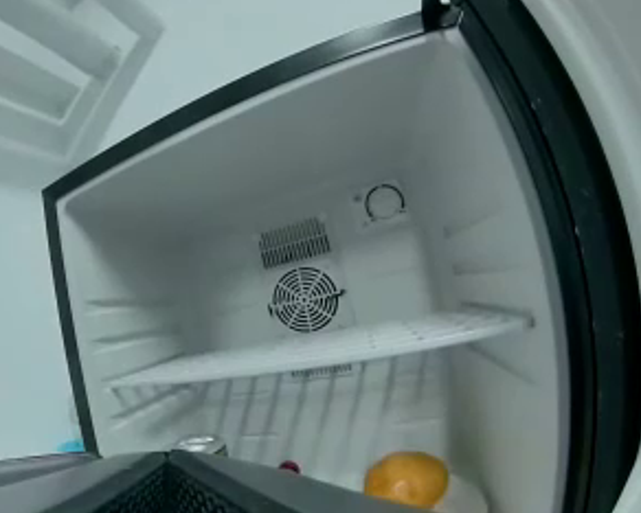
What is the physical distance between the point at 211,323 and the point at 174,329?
2.28 inches

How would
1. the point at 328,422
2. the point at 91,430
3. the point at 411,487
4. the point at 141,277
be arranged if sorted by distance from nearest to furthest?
the point at 91,430 → the point at 411,487 → the point at 141,277 → the point at 328,422

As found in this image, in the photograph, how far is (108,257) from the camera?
31.0cm

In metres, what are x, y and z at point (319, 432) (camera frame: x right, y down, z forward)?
(0.012, 0.228, 0.417)

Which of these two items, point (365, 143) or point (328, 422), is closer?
point (365, 143)

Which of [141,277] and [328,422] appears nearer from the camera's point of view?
[141,277]

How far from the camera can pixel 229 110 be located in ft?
0.798

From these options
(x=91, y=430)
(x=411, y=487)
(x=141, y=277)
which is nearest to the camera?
(x=91, y=430)

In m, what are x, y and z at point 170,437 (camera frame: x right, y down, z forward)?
(-0.163, 0.219, 0.331)

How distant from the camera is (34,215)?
0.751 metres

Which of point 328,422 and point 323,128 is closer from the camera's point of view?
point 323,128

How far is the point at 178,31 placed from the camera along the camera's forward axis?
2.902ft

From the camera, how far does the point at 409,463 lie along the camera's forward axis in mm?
317

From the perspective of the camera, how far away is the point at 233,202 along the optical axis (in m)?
0.418

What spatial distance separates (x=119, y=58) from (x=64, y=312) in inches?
43.32

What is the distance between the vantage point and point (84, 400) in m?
0.236

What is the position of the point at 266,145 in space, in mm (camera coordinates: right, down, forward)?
(-44, -102, 304)

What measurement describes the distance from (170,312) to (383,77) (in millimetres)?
357

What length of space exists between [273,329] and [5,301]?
0.739 meters

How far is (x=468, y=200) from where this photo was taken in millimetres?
299

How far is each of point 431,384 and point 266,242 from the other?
273 millimetres

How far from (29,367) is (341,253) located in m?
0.815

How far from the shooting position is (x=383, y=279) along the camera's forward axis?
1.409 feet
